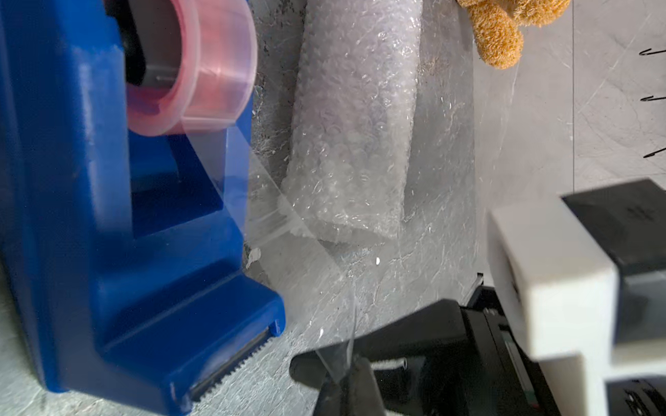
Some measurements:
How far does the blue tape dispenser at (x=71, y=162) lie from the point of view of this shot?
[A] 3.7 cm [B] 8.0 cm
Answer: [B] 8.0 cm
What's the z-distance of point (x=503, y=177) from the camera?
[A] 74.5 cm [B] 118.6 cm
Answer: [A] 74.5 cm
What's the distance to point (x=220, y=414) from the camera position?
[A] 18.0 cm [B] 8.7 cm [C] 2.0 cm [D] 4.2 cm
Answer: [A] 18.0 cm
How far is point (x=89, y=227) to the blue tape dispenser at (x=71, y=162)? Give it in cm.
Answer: 1.5 cm.
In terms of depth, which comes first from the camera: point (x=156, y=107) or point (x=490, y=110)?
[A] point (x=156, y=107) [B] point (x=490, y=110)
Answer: [A] point (x=156, y=107)
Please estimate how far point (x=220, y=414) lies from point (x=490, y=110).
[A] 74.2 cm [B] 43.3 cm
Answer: [A] 74.2 cm
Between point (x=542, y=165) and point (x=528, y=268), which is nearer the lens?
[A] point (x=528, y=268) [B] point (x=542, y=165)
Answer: [A] point (x=528, y=268)
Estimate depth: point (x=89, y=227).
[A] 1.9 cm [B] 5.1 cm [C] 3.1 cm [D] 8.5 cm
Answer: [D] 8.5 cm
